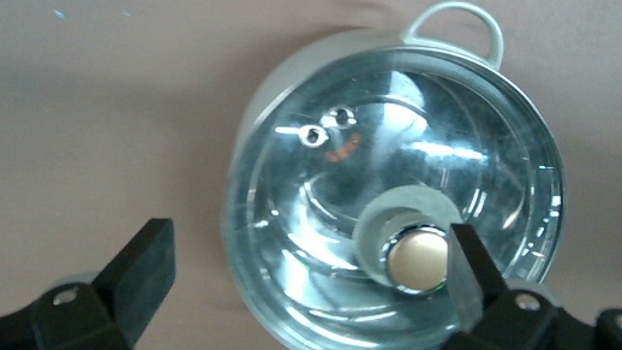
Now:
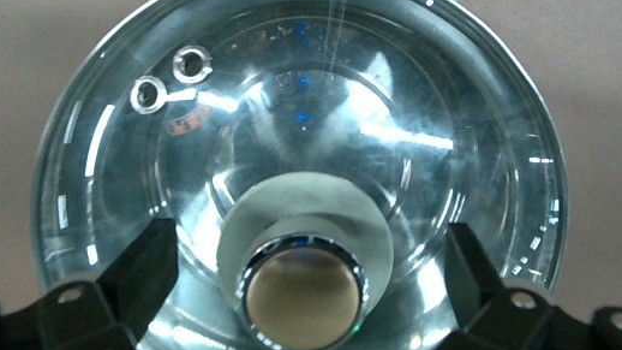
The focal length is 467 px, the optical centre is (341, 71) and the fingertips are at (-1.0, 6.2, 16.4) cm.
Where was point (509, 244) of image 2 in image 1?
[523, 230]
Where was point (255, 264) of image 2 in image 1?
[391, 241]
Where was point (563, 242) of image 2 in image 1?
[562, 230]
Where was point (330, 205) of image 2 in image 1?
[428, 204]
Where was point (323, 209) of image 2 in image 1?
[424, 207]
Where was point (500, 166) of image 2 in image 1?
[516, 172]
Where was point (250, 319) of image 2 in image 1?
[391, 275]
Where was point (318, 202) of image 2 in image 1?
[421, 203]
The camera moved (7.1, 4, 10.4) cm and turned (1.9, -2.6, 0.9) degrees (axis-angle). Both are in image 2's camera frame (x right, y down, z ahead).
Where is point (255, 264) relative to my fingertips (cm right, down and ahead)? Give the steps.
In image 1: (391, 241)
Lens distortion: small
Without the rotation = (391, 241) rotated by (-1.9, 2.6, -0.9) degrees = (416, 259)
Shift in x = 416 - 255 = 161 px
Pixels from centre = 416 - 341 = 75 px
Depth = (focal length * move right - pixels from centre * move ahead) / shift = (467 * 7.1 - 75 * 10.4) / 161 = (3315.7 - 780) / 161 = 2535.7 / 161 = 15.7 cm
Right of the camera = (x - centre x) * depth / focal length = (255 - 341) * 15.7 / 467 = -2.9 cm
Down from the camera = (y - centre y) * depth / focal length = (264 - 71) * 15.7 / 467 = 6.5 cm
From the fingertips = (right, down, depth) - fingertips = (-2.9, 6.5, 15.7) - (-1.0, 6.2, 16.4) = (-1.9, 0.3, -0.7) cm
If I closed now, would that point be between the fingertips? yes
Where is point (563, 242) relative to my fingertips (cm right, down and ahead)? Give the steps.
In image 1: (562, 230)
Lens distortion: small
Without the rotation = (562, 230) rotated by (-1.9, 2.6, -0.9) degrees = (594, 248)
Shift in x = 594 - 563 = 31 px
Pixels from centre = 594 - 341 = 253 px
Depth = (focal length * move right - pixels from centre * move ahead) / shift = (467 * 7.1 - 253 * 10.4) / 31 = (3315.7 - 2631.2) / 31 = 684.5 / 31 = 22.1 cm
Right of the camera = (x - centre x) * depth / focal length = (563 - 341) * 22.1 / 467 = 10.5 cm
Down from the camera = (y - centre y) * depth / focal length = (242 - 71) * 22.1 / 467 = 8.1 cm
From the fingertips = (right, down, depth) - fingertips = (10.5, 8.1, 22.1) - (-1.0, 6.2, 16.4) = (11.5, 1.9, 5.7) cm
If I closed now, would that point be between the fingertips? no
